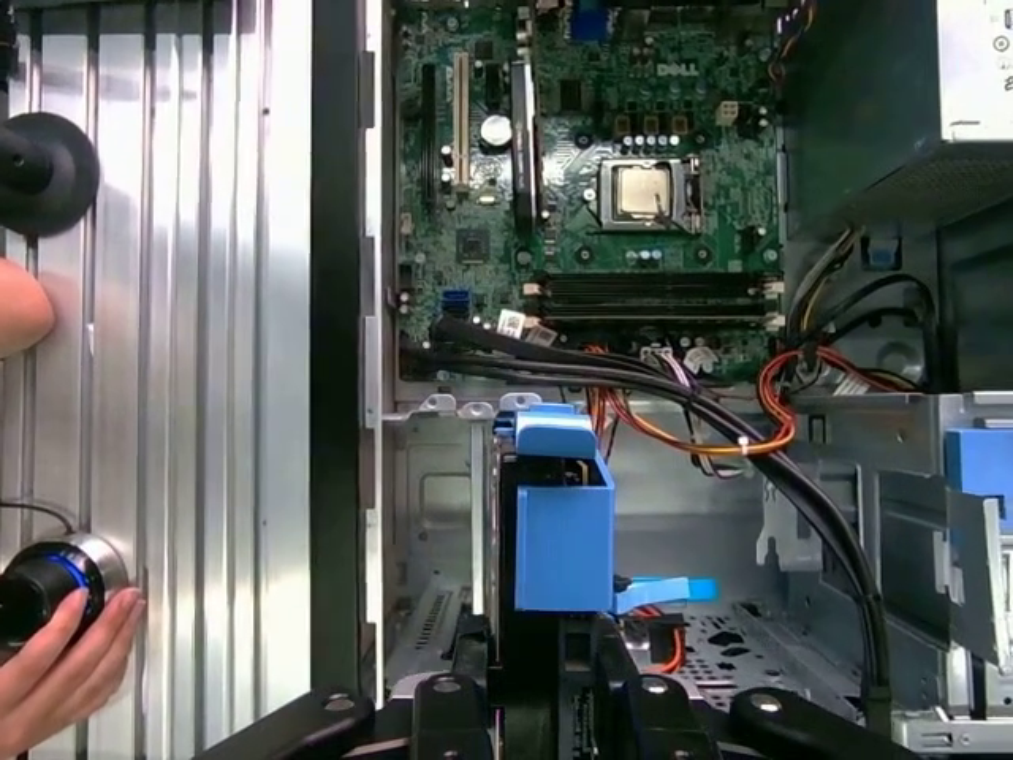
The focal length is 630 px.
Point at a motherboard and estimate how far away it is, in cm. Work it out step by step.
Location: (589, 143)
Endpoints: (399, 190), (776, 190)
Span in the image = 776 - 399 = 377 px
Physical span: about 24.1 cm
Distance = focal length * physical span / span in the image = 630 * 24.1 / 377 = 40.3 cm
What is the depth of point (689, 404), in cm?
33.3
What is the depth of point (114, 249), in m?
0.420
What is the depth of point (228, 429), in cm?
41.5
